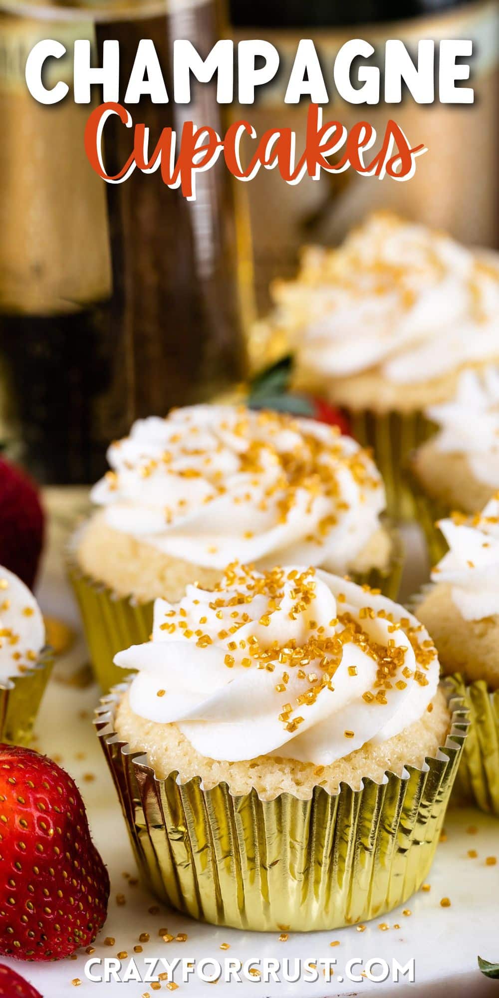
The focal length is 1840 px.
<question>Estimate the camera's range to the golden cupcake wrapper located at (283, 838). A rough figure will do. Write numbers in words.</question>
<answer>Thirty-four centimetres.</answer>
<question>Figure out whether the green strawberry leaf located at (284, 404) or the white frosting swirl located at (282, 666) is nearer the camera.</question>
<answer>The white frosting swirl.</answer>
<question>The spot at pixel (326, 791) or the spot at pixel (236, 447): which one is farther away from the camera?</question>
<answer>The spot at pixel (236, 447).</answer>
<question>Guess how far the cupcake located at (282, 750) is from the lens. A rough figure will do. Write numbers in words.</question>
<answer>Thirty-four centimetres.</answer>
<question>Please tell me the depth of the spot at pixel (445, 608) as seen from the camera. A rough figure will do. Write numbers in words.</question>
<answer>Thirty-nine centimetres.</answer>
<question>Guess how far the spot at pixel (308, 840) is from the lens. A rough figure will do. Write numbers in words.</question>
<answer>Thirty-four centimetres.</answer>
